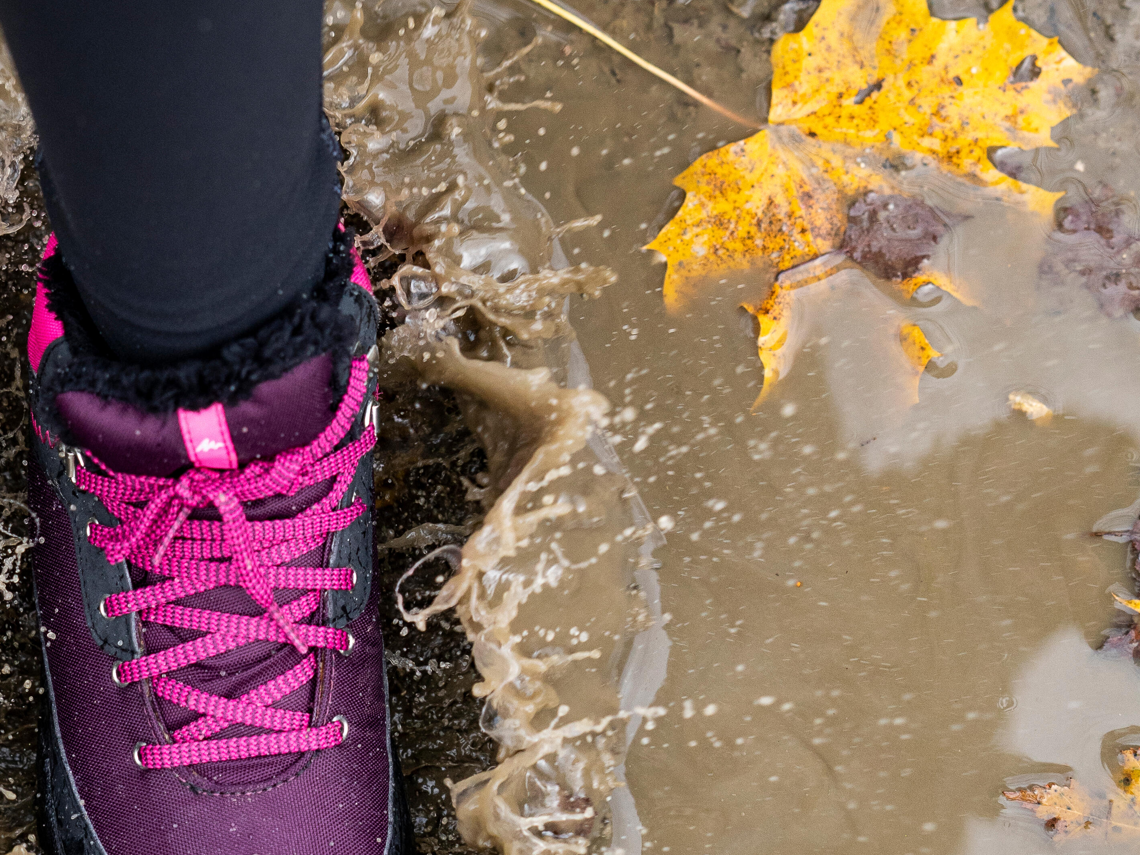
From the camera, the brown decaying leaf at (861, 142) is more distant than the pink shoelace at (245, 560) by 130 millimeters.
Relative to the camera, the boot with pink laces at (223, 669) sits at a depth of 614 millimeters.
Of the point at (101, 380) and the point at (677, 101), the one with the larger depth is the point at (677, 101).
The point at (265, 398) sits 531 millimeters from the camera.
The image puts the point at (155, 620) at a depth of 606 millimeters.
